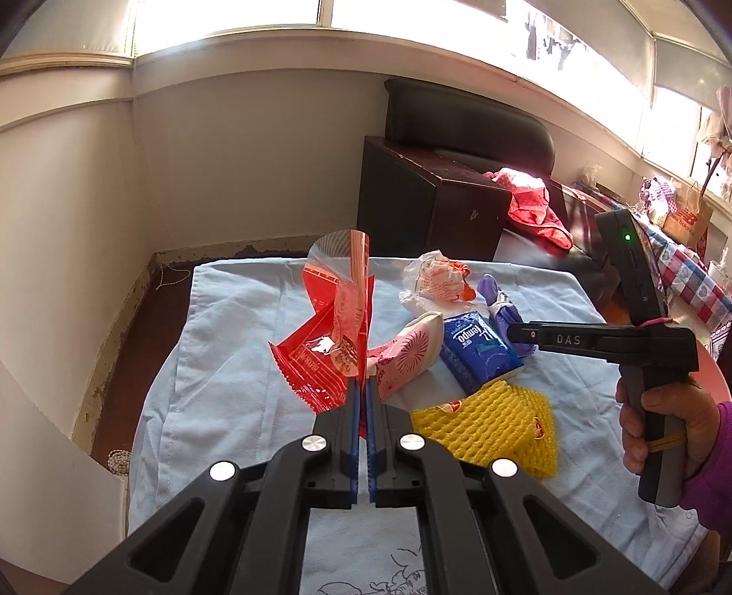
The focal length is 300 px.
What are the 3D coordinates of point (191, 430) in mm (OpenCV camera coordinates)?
(-119, 89, 161)

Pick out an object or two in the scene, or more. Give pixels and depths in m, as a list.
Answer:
- red wrapper [339,318]: 0.139 m

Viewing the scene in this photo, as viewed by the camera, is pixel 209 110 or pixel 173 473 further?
pixel 209 110

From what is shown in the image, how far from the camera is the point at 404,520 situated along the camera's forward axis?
0.138 metres

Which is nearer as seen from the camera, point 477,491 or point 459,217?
point 477,491

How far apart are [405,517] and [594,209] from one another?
3.658 ft

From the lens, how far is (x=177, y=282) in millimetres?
1081

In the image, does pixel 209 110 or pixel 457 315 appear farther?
pixel 209 110

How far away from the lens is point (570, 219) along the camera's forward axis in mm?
914

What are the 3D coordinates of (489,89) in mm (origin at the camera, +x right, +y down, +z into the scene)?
(542, -923, 975)

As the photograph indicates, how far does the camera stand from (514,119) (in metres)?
0.958

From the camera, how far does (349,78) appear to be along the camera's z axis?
87.9cm

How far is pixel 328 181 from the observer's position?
3.782 ft

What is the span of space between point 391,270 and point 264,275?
140 millimetres

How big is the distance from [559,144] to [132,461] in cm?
195.0

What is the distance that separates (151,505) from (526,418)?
24.6cm

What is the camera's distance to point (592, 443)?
0.177m

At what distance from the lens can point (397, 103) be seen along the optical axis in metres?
0.869
